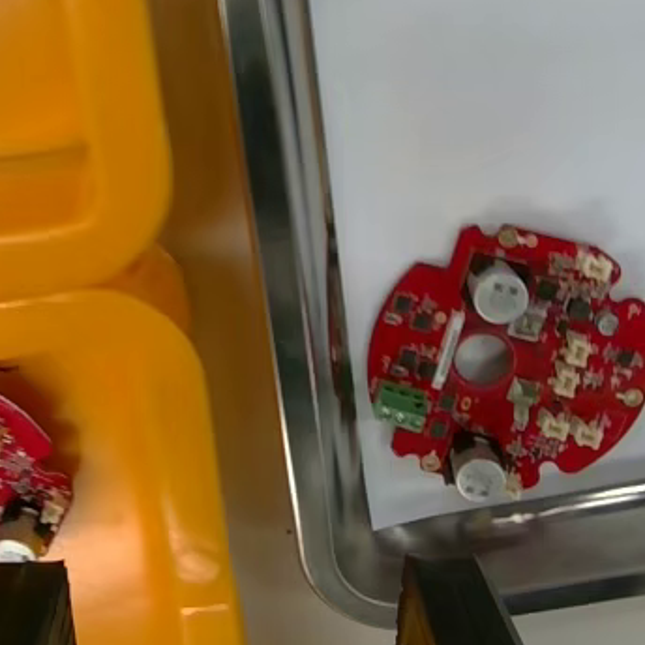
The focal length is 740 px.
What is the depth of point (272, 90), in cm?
19.3
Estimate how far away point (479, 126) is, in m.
0.223
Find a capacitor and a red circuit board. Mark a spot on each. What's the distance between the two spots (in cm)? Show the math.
Capacitor: at (497, 293), depth ~ 21.9 cm
Red circuit board: at (576, 372), depth ~ 23.6 cm
Gap across the image ~ 4.2 cm
Depth gap = 23.6 - 21.9 = 1.7 cm
Straight-line distance = sqrt(gap across the image**2 + depth gap**2) = sqrt(4.2**2 + 1.7**2) = 4.5 cm
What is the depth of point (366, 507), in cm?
26.2
